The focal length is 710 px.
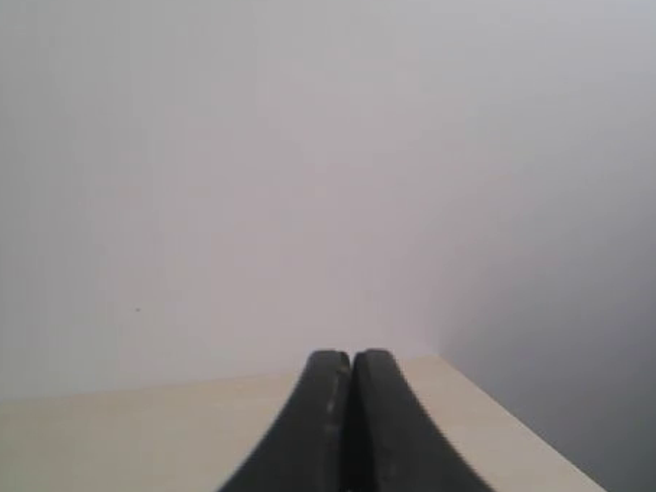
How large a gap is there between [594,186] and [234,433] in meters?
0.469

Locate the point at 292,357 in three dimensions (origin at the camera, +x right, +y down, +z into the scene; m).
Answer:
(-0.036, 0.113, 0.737)

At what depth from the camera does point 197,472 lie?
567 mm

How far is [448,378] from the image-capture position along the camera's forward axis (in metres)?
0.728

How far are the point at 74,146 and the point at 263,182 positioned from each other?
0.560 ft

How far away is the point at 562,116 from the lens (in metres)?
0.754

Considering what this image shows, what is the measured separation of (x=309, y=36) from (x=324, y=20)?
0.020 m

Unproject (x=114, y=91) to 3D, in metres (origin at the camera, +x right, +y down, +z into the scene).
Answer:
(-0.186, -0.136, 0.624)

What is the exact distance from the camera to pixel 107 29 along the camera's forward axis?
0.610 m

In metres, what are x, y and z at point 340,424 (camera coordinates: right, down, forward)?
(0.002, 0.023, 0.093)

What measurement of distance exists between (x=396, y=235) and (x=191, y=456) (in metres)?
0.294

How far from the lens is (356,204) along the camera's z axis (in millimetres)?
715

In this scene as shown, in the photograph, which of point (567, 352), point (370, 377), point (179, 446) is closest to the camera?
point (370, 377)

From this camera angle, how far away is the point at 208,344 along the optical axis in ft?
2.321

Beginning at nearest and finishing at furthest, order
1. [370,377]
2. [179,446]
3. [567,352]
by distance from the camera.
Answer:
[370,377], [179,446], [567,352]

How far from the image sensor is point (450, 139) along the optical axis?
0.725 meters

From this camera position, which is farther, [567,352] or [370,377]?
[567,352]

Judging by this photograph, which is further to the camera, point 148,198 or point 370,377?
point 148,198

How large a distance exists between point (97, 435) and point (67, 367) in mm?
93

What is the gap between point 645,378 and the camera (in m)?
0.876

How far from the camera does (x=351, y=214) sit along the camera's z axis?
71.6 cm

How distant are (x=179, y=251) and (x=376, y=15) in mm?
293

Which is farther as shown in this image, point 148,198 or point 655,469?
point 655,469
